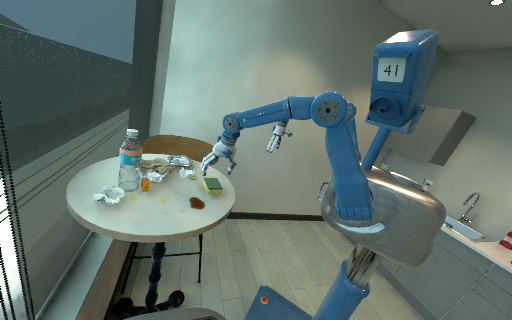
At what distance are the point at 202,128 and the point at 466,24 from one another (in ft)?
8.939

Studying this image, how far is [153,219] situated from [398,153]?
10.530 ft

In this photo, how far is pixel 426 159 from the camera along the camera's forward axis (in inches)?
82.70

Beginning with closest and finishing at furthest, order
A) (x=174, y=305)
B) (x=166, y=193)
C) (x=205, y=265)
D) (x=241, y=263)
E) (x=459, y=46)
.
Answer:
1. (x=166, y=193)
2. (x=174, y=305)
3. (x=205, y=265)
4. (x=241, y=263)
5. (x=459, y=46)

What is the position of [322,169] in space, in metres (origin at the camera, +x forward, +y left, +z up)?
(2.489, -0.903, -0.129)

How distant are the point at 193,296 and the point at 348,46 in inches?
105.72

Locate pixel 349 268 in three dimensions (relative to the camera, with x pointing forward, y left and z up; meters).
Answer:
(0.830, -0.423, -0.491)

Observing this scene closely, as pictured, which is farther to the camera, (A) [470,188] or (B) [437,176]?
(B) [437,176]

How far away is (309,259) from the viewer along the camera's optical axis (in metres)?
2.083

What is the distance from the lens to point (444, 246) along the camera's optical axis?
1680 millimetres

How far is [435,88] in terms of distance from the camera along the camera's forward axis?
2.395m

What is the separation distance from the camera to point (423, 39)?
49.7 centimetres

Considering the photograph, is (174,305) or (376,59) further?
(174,305)

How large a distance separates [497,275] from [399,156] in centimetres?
159.3

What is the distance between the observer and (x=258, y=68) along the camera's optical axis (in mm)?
1722

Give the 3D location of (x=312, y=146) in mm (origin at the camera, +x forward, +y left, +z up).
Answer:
(2281, -703, 168)

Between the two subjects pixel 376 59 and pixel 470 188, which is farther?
pixel 470 188

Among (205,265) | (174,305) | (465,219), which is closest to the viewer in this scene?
(174,305)

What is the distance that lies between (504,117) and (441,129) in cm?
49.6

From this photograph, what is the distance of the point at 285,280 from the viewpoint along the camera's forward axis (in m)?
1.745

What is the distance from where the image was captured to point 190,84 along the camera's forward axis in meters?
1.604

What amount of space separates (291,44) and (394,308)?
275.4cm

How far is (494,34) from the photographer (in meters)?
1.773
